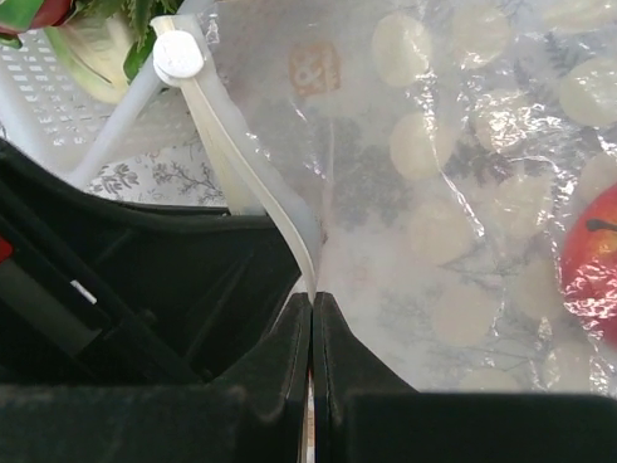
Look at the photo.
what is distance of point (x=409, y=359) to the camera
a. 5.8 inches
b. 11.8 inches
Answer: b
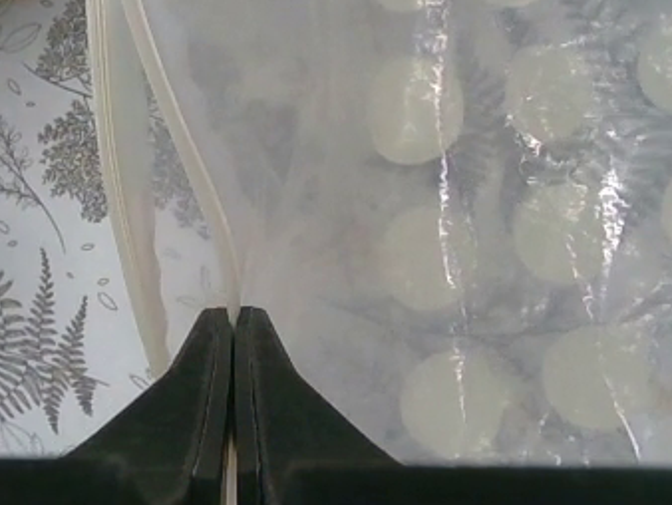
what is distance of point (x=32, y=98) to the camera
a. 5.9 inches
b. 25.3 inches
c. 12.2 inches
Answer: c
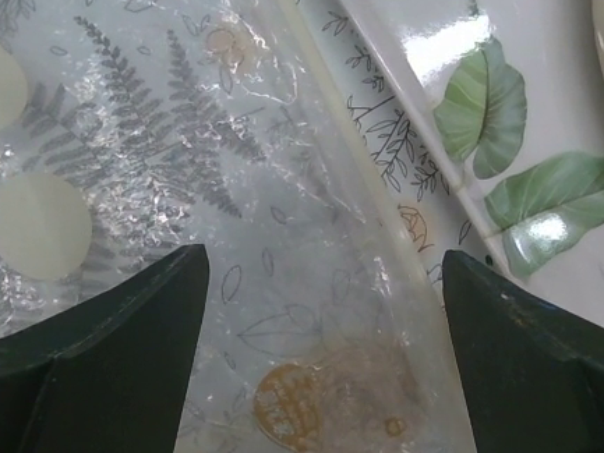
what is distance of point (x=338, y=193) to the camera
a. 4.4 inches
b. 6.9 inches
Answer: b
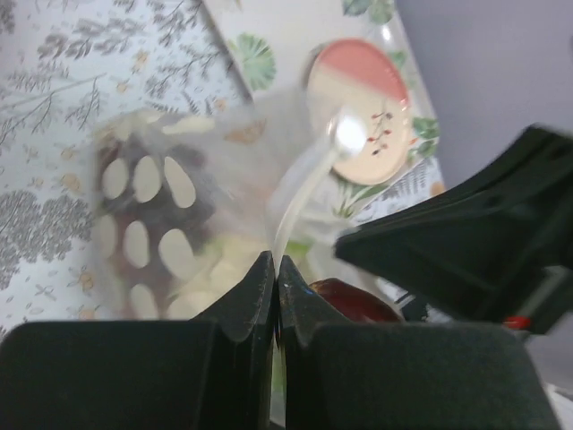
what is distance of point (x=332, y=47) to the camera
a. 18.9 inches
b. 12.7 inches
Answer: a
